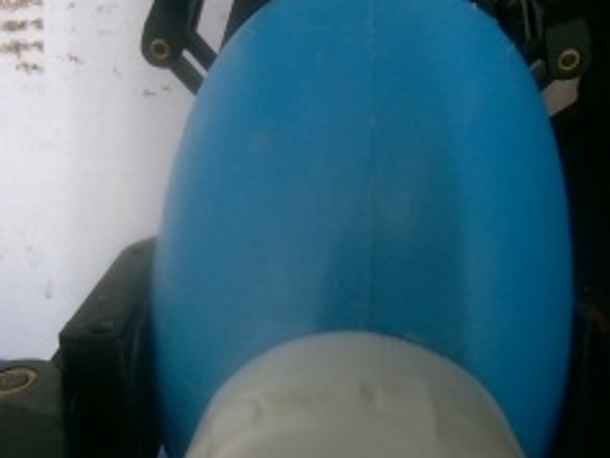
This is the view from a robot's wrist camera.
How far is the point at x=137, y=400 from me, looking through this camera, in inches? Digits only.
3.0
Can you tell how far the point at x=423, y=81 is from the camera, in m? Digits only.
0.076
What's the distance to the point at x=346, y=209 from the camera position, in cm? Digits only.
7.2
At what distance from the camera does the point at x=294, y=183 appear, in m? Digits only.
0.073
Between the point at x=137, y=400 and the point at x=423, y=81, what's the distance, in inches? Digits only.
2.3
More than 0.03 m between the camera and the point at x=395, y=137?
yes
